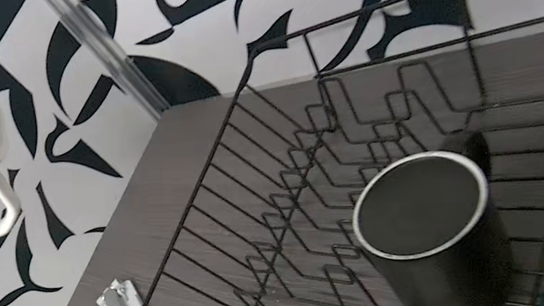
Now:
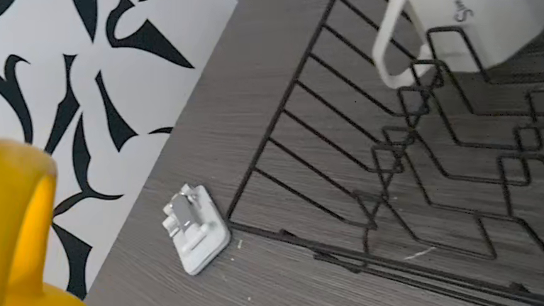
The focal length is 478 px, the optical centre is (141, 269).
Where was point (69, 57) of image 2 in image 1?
[13, 171]
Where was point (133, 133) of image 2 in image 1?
[70, 233]
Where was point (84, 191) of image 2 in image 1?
[26, 285]
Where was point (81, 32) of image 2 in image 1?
[23, 150]
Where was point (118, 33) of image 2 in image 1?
[56, 151]
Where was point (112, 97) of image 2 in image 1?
[51, 203]
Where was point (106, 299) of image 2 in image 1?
out of view
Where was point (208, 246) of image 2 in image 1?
out of view
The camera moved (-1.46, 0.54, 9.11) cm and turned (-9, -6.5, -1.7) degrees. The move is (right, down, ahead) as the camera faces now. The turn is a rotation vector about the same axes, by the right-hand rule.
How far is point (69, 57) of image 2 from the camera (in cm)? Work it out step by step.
Same point in image 1: (13, 171)
Lens distortion: small, but non-square pixels can throw off triangulation
Depth ≈ 69.8 cm
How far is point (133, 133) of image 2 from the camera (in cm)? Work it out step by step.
Same point in image 1: (70, 233)
Lens distortion: small, but non-square pixels can throw off triangulation
Depth ≈ 78.1 cm
